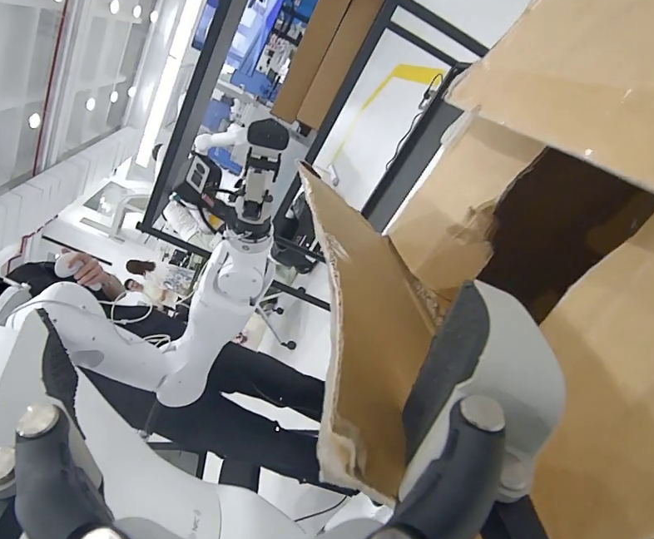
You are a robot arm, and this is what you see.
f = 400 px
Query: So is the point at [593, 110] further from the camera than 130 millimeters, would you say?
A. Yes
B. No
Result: A
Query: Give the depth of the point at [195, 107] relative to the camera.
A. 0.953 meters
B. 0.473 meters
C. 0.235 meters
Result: A
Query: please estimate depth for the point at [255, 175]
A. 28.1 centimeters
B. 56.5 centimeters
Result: B
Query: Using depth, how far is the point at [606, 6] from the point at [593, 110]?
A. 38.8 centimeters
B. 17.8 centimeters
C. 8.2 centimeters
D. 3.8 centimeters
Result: C
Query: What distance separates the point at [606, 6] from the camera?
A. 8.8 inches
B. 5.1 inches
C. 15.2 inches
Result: A
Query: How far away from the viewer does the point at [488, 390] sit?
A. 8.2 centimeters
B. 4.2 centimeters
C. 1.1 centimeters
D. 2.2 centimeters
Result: A
